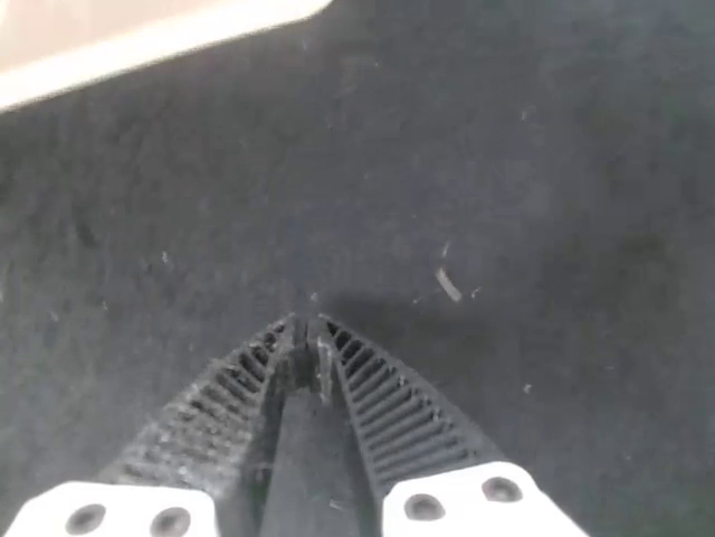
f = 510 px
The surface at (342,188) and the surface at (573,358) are 8 cm apart.
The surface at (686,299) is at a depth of 13 cm.
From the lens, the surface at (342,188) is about 14 cm away.
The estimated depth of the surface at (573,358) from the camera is 13 cm.
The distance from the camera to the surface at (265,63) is 14 cm.
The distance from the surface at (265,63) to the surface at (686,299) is 13 cm.
